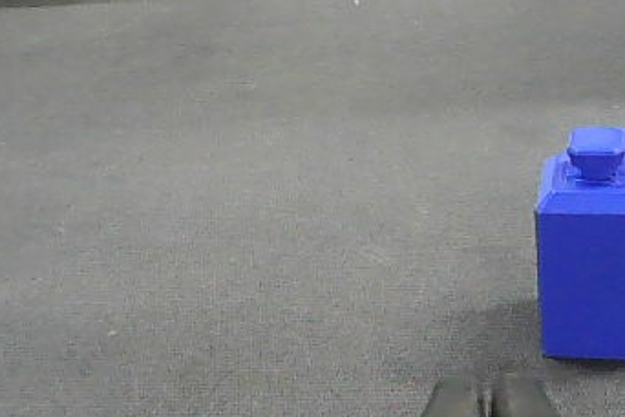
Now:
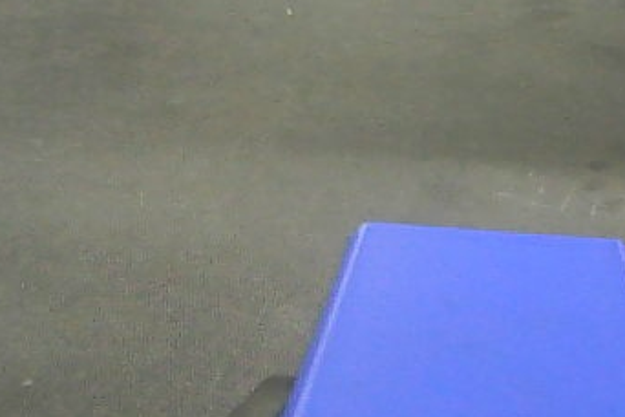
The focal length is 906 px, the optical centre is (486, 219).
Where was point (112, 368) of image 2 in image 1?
[196, 313]
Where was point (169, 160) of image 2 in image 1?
[245, 133]
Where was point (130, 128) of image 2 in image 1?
[207, 112]
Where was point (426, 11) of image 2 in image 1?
out of view
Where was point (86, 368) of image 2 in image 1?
[171, 315]
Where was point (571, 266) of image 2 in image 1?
moved
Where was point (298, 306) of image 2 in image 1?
[383, 243]
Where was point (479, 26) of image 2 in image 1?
out of view
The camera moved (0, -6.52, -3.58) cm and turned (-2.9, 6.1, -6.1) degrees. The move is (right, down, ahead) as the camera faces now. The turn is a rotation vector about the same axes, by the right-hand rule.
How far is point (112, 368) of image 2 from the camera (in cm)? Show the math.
Same point in image 1: (196, 313)
Lens distortion: small
Corrected for the turn = (196, 313) rotated by (2.9, -6.1, 6.1) degrees = (80, 232)
Shift in y = 232 − 368 = -136 px
Pixels from centre = 232 − 219 = 13 px
Depth = (focal length × move down − pixels from centre × move ahead) ÷ shift = (906 × (-6.52) − 13 × (-3.58)) ÷ (-136) = (-5907.12 − (-46.54)) ÷ (-136) = -5860.58 ÷ (-136) = 43.1 cm
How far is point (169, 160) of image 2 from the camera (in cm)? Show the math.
Same point in image 1: (245, 133)
Lens distortion: small
Corrected for the turn = (245, 133) rotated by (2.9, -6.1, 6.1) degrees = (150, 51)
Shift in y = 51 − 160 = -109 px
Pixels from centre = 51 − 219 = -168 px
Depth = (focal length × move down − pixels from centre × move ahead) ÷ shift = (906 × (-6.52) − (-168) × (-3.58)) ÷ (-109) = (-5907.12 − 601.44) ÷ (-109) = -6508.56 ÷ (-109) = 59.7 cm
